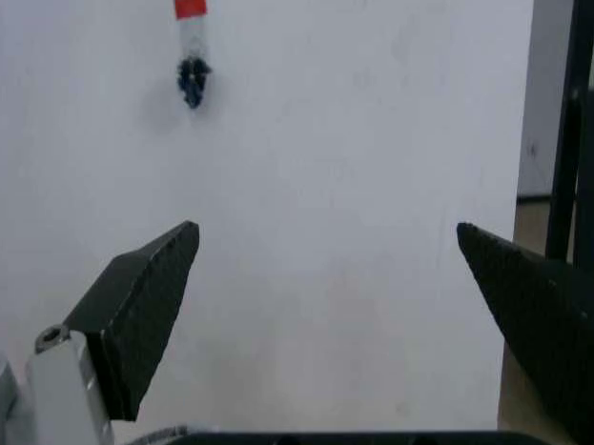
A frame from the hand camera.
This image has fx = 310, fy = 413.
(1) Depth estimate for the spot at pixel [396, 359], please. Use a full sentence.
Solution: The estimated depth of the spot at pixel [396, 359] from the camera is 21.9 inches.
(2) distance the spot at pixel [260, 57] and the hook at [194, 79]
Use a full sentence.
Solution: The estimated distance from the hook at [194, 79] to the spot at pixel [260, 57] is 4.1 inches.
(3) What is the distance between the spot at pixel [442, 21] and the spot at pixel [399, 150], measured point to point? Use a full sentence.
Solution: The distance separating the spot at pixel [442, 21] and the spot at pixel [399, 150] is roughly 6.0 inches.
(4) the spot at pixel [203, 368] or the spot at pixel [260, 57] nearer to camera
Use a full sentence.
Solution: Between the spot at pixel [260, 57] and the spot at pixel [203, 368], the nearer to the camera turns out to be the spot at pixel [260, 57].
(5) How far apart are the spot at pixel [396, 359] and the spot at pixel [406, 91] in real space, point to point? Use a full sentence.
Solution: The direct distance between the spot at pixel [396, 359] and the spot at pixel [406, 91] works out to 13.7 inches.
(6) Where along the depth axis is the hook at [194, 79], counting from the camera? Use a full sentence.
Solution: Along the camera's viewing axis, the hook at [194, 79] is 18.5 inches out.
